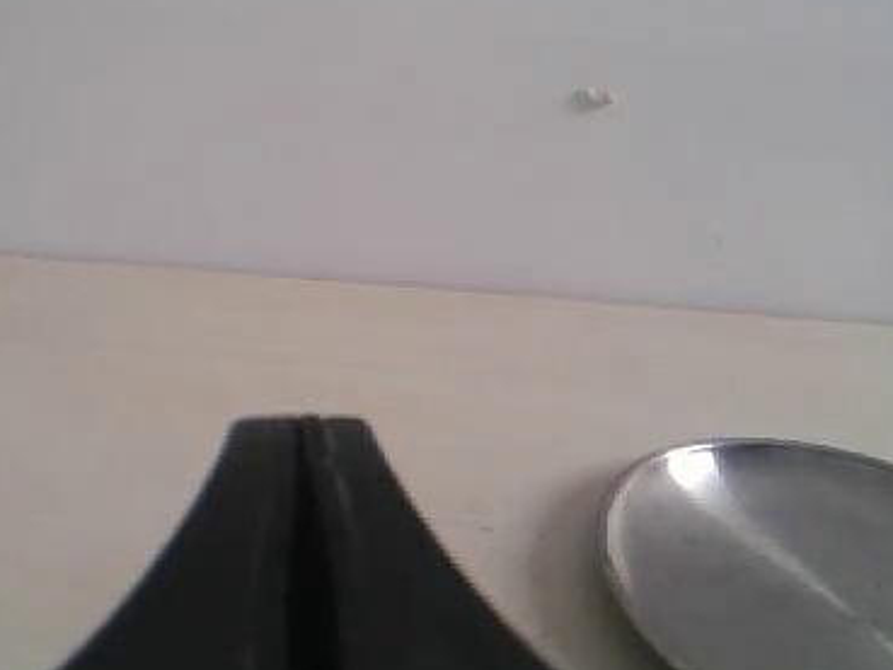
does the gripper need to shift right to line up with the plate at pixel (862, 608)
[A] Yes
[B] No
A
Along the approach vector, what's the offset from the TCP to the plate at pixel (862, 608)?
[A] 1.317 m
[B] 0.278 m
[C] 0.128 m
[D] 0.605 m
B
